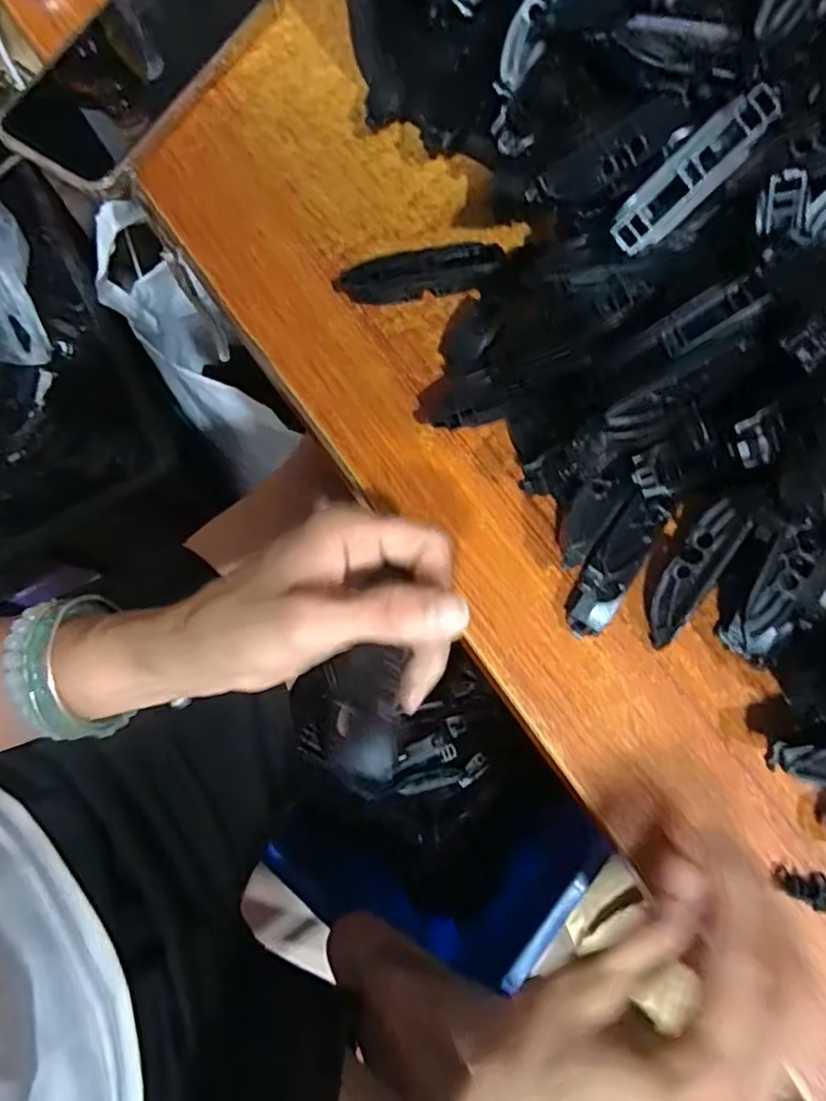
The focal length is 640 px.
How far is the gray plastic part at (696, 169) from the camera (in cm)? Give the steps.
Endpoints: (776, 91), (619, 248)
Real span ≈ 9.0 cm
Apparent span = √((776 - 619)² + (248 - 91)²) = 222 px
Depth = focal length · real span / apparent span = 640 · 9.0 / 222 = 25.9 cm
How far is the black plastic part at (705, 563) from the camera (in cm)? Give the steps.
Endpoints: (743, 499), (649, 638)
Real span ≈ 7.1 cm
Apparent span = √((743 - 649)² + (638 - 499)²) = 168 px
Depth = focal length · real span / apparent span = 640 · 7.1 / 168 = 27.0 cm
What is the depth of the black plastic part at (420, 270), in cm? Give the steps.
Endpoints: (333, 286), (507, 260)
Real span ≈ 8.9 cm
Apparent span = √((507 - 333)² + (286 - 260)²) = 176 px
Depth = focal length · real span / apparent span = 640 · 8.9 / 176 = 32.4 cm
